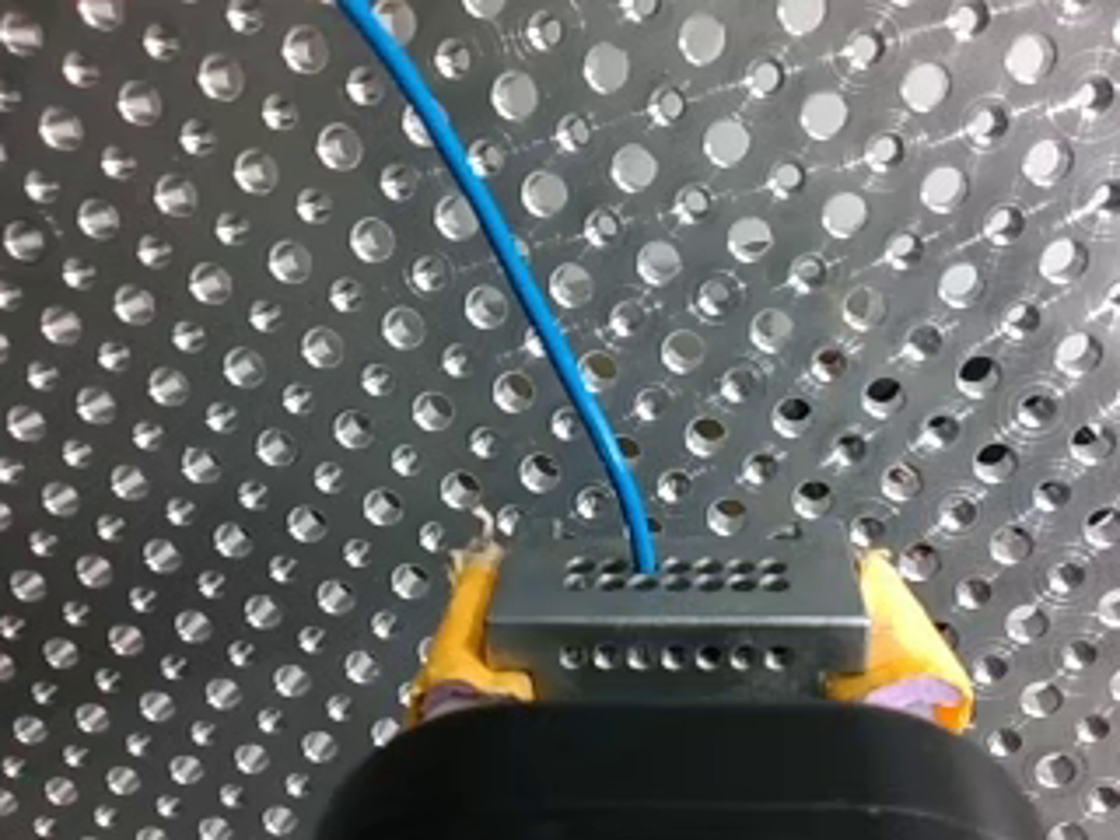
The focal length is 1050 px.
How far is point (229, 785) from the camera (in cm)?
28.6
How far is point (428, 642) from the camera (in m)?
0.262
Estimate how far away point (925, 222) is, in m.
0.216
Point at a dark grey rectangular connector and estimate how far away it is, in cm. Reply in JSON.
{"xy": [729, 628], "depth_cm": 11.1}
